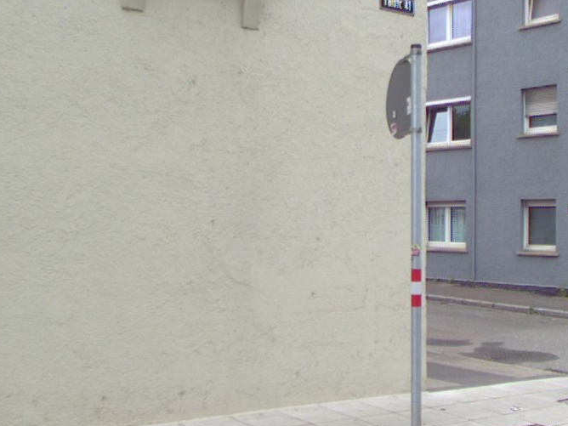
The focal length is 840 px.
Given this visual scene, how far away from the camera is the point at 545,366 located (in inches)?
454

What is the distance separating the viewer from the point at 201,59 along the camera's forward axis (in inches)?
277

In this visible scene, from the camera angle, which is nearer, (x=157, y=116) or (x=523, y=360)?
(x=157, y=116)

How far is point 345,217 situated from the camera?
8.05m

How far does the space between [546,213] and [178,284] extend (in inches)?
611

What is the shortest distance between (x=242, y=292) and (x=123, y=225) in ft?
4.16

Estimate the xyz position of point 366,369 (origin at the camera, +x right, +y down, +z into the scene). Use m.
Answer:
(0.81, 1.48, 8.20)

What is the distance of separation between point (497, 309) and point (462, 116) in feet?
28.7

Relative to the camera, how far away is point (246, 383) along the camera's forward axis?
23.9 feet

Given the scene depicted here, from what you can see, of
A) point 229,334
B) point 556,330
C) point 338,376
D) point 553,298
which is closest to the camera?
point 229,334

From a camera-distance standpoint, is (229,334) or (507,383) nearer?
(229,334)

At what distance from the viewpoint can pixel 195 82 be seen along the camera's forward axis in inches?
275

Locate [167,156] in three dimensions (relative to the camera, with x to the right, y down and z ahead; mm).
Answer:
(-928, -428, 6820)

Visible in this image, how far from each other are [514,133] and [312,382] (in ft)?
48.3

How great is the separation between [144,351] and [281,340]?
1.38 m

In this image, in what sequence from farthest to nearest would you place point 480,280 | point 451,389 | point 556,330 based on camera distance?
point 480,280 → point 556,330 → point 451,389

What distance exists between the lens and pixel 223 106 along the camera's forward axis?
23.5 feet

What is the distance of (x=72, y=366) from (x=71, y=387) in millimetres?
161

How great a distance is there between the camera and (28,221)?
6.12m

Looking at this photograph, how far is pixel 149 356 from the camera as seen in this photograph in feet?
22.1

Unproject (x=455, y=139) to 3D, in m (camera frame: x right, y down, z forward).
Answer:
(4.61, -1.89, 22.68)

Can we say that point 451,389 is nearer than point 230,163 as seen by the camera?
No

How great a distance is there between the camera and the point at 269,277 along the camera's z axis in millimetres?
7472
